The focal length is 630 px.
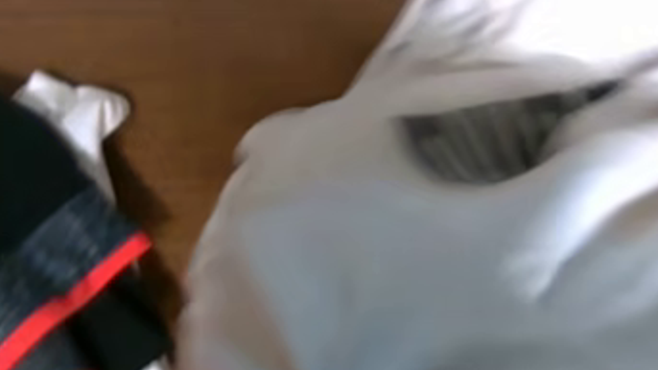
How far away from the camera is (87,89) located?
0.399 metres

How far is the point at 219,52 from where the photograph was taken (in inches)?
17.16

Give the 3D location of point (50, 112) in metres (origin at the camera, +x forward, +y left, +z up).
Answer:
(0.373, 0.168, 0.044)

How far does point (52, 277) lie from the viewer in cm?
30.0

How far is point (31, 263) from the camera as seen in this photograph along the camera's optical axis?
29.9 cm

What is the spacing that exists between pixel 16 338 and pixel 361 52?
0.923ft

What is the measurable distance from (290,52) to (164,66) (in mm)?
88

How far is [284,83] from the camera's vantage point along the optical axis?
43.0 cm

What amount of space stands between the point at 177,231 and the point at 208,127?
0.073 metres

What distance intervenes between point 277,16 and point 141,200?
16.1 cm

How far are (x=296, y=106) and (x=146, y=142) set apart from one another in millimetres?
103

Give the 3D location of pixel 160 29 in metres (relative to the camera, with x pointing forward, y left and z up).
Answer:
(0.441, 0.119, 0.109)

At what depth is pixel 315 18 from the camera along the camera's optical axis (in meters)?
0.447

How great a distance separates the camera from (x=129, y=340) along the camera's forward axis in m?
0.315

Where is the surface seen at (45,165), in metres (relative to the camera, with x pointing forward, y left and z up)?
(0.330, 0.152, 0.010)

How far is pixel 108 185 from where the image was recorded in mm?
376

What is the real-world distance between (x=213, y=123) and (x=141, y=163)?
55 millimetres

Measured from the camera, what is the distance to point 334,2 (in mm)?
451
